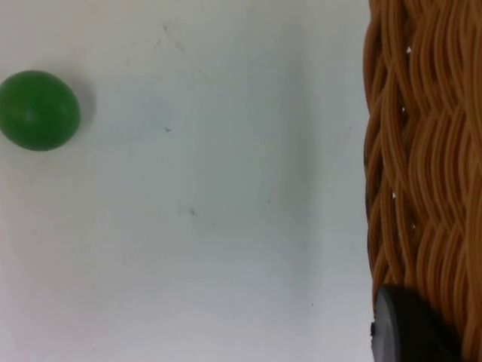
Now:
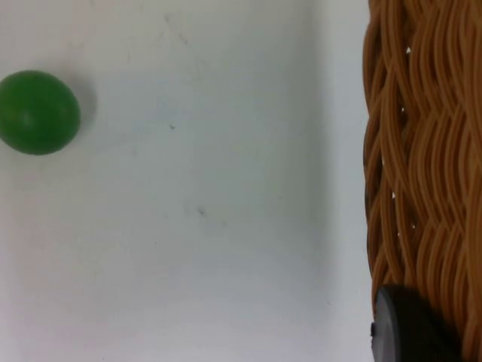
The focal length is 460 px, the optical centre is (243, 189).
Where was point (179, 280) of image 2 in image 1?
[169, 278]
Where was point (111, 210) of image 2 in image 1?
[105, 207]
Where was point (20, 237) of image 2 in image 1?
[17, 230]
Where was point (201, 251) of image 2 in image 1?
[191, 250]
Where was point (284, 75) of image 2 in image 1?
[276, 84]
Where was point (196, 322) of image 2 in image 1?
[184, 318]
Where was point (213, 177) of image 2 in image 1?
[205, 179]
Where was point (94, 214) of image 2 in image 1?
[89, 210]
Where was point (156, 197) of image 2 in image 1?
[149, 197]
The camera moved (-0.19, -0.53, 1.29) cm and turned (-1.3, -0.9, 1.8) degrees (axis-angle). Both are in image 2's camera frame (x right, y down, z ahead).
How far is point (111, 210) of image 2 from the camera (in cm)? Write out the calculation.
Match in image 1: (105, 207)
Lens distortion: small
Corrected for the turn = (105, 207) rotated by (1.3, 0.9, -1.8) degrees = (113, 201)
Disparity in y = 201 − 210 = -9 px, too small to triangulate
Depth by eye ≈ 28.1 cm
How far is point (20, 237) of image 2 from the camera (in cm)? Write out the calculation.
Match in image 1: (17, 230)
Lens distortion: small
Corrected for the turn = (17, 230) rotated by (1.3, 0.9, -1.8) degrees = (28, 226)
Disparity in y = 226 − 237 = -11 px
Pixels from centre = 226 − 189 = 37 px
Depth = (focal length × move down − pixels from centre × move ahead) ÷ disparity = (460 × (-0.53) − 37 × 1.29) ÷ (-11) = (-243.8 − 47.73) ÷ (-11) = -291.53 ÷ (-11) = 26.5 cm
